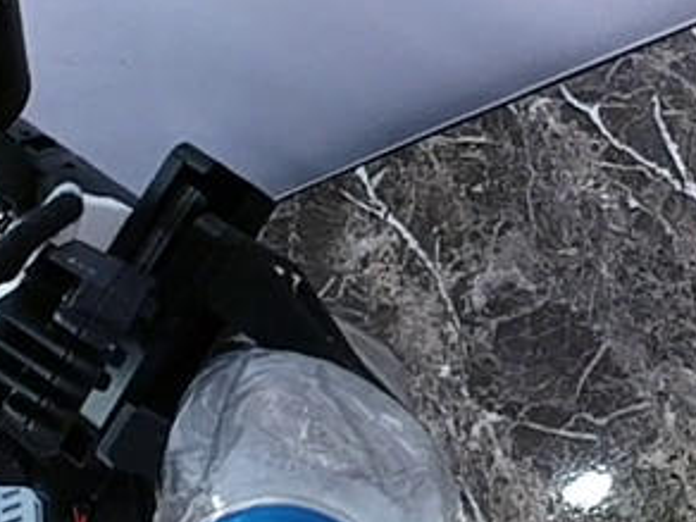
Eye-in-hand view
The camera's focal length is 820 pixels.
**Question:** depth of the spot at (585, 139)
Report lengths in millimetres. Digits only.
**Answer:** 540

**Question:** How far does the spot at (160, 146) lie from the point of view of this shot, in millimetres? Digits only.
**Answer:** 584

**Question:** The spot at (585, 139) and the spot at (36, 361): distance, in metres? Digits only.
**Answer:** 0.467

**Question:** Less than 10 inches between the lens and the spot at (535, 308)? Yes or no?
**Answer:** no

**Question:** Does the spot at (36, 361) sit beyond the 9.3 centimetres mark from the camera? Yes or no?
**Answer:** yes

